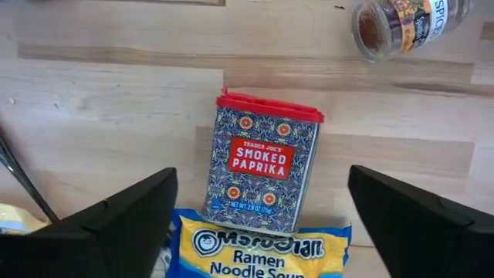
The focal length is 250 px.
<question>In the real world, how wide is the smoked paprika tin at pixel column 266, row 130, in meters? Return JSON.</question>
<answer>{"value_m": 0.058}</answer>
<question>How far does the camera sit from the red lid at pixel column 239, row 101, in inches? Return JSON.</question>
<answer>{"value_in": 5.5}</answer>
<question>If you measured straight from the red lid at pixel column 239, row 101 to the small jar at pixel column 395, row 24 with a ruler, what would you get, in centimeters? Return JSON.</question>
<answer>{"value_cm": 10.1}</answer>
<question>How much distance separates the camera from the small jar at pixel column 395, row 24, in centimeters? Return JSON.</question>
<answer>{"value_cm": 14.4}</answer>
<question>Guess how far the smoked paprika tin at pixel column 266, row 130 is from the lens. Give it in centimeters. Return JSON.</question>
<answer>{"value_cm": 14.2}</answer>
